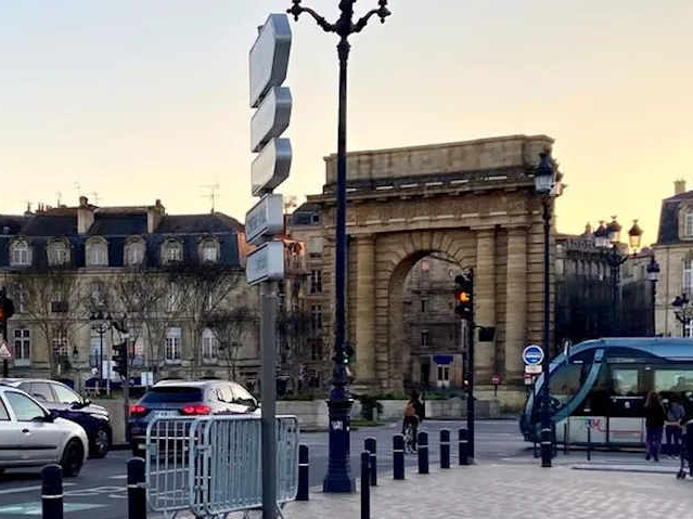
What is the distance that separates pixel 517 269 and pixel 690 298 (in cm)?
1738

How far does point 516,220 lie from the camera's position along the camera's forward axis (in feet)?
179

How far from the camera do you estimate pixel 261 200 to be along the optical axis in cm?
1090

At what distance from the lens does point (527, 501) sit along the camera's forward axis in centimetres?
1591

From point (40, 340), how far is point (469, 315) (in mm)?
57265

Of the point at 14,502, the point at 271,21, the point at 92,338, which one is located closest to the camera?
the point at 271,21

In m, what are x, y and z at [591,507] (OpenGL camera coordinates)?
(3.25, -3.29, -15.18)

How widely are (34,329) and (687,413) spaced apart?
5722 cm

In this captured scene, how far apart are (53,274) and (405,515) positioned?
6094cm

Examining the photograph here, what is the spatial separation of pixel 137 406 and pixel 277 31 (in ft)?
50.7

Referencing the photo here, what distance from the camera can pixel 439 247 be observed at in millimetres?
57265

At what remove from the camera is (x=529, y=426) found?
3088cm

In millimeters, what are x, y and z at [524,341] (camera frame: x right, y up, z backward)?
(8573, -3969, -55224)

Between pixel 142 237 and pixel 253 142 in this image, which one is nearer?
pixel 253 142

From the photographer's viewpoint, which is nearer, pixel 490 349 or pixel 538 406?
pixel 538 406

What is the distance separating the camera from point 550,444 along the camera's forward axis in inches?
915

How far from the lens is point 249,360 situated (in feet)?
259

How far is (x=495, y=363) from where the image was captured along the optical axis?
5585 centimetres

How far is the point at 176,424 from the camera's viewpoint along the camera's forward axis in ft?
35.7

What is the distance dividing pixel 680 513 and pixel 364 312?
43.9m

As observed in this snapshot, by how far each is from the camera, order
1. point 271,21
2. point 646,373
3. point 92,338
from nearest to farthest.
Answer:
point 271,21, point 646,373, point 92,338

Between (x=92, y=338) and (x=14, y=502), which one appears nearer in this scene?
(x=14, y=502)

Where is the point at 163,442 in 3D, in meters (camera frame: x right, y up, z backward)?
(-1.75, -1.75, -11.00)
